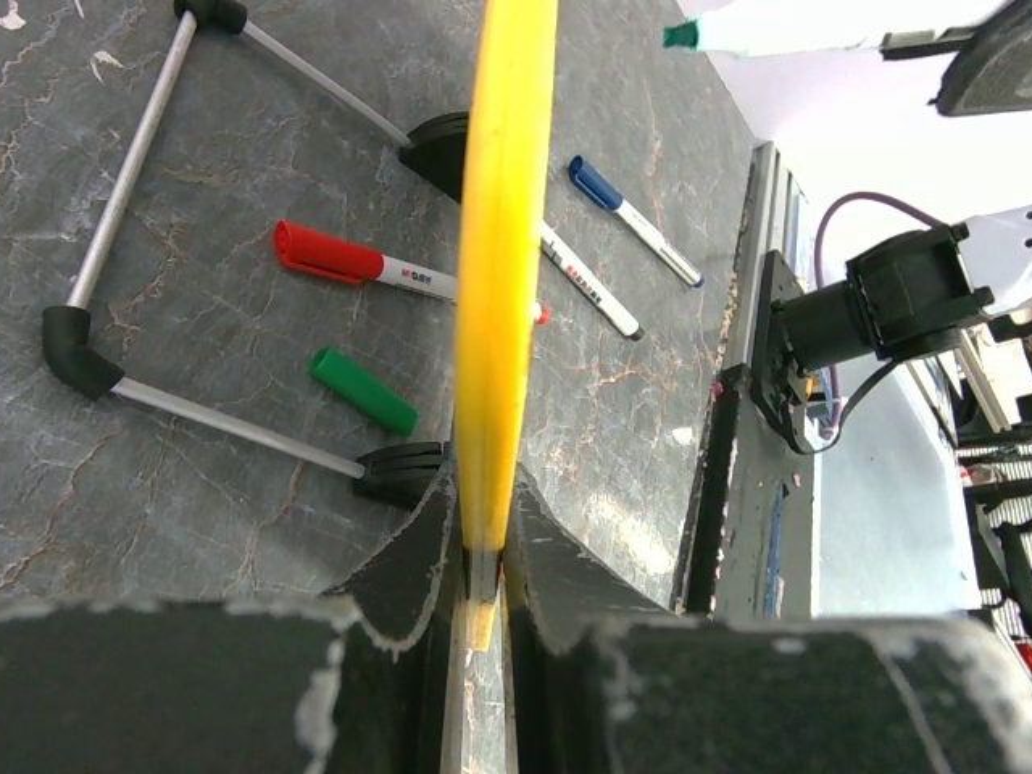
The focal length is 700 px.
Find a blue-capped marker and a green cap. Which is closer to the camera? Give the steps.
Blue-capped marker: pixel (590, 181), depth ≈ 41.2 cm
Green cap: pixel (334, 370), depth ≈ 23.6 cm
Compare the depths: 23.6 < 41.2
Closer to the camera: green cap
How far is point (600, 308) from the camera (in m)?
0.388
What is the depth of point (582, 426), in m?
0.345
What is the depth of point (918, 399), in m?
0.943
